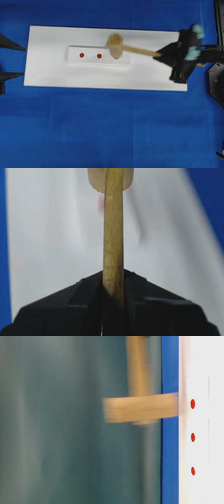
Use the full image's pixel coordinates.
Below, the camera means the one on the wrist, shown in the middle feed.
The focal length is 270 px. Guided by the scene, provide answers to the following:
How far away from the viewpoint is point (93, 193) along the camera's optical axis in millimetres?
358

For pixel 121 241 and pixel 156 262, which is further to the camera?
pixel 156 262

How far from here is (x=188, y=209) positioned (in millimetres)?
354

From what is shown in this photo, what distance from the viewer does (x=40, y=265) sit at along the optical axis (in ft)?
1.013

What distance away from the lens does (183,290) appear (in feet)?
0.996

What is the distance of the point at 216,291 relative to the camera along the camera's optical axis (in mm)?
305

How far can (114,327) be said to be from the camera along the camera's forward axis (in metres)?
0.121

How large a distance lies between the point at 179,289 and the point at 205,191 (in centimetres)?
14.9

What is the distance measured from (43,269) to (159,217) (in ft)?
0.520

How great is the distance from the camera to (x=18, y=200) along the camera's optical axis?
1.145 feet

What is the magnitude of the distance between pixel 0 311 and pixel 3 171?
0.628 ft

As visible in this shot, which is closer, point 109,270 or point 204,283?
point 109,270

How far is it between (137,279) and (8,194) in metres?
0.289

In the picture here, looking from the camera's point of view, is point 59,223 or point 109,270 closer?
point 109,270

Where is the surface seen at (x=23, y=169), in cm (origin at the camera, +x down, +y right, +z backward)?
(-11.1, -11.9, -36.9)

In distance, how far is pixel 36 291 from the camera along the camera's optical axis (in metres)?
0.295

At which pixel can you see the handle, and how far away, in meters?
(114,241), 0.135 meters

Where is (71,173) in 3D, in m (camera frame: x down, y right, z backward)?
(-0.107, -0.055, -0.371)
